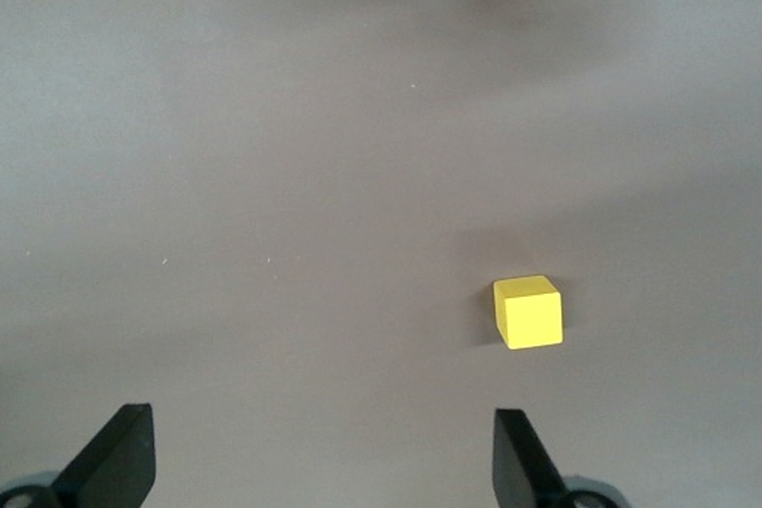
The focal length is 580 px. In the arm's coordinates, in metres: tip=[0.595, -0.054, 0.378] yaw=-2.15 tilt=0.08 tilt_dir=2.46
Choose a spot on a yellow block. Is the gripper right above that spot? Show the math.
Yellow block: pixel (529, 306)
Where the gripper would land: (354, 195)
Offset right in the picture ≈ 0.151 m
Offset up in the picture ≈ -0.092 m
Picture right, in the arm's axes = (cos(yaw), sin(yaw)) = (cos(-2.15), sin(-2.15)) = (-0.547, -0.837)
Picture up, in the arm's axes = (-sin(yaw), cos(yaw)) = (0.837, -0.547)
Move = offset right · picture right + offset up · picture up = 0.151 · (-0.547, -0.837) + (-0.092) · (0.837, -0.547) = (-0.160, -0.076) m
Goal = tip + move = (0.595, -0.054) + (-0.160, -0.076) = (0.435, -0.130) m
Length of the move = √((-0.160)² + (-0.076)²) = 0.177 m
Lined up (within 0.02 m)? 0.177 ≥ 0.02, so no
